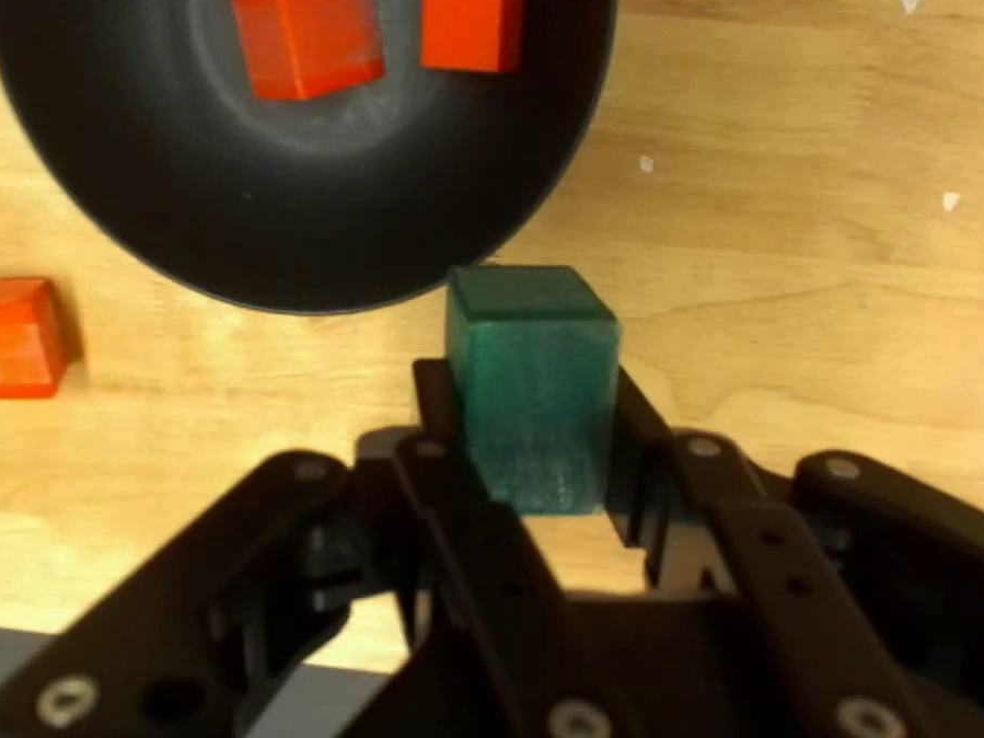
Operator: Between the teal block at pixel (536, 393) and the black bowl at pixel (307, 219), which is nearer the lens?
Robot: The teal block is nearer.
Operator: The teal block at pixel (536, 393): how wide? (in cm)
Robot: Approximately 2.9 cm.
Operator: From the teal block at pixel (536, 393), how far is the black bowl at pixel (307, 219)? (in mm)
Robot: About 161 mm apart.
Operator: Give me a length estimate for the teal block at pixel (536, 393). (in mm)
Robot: Roughly 50 mm at its longest.
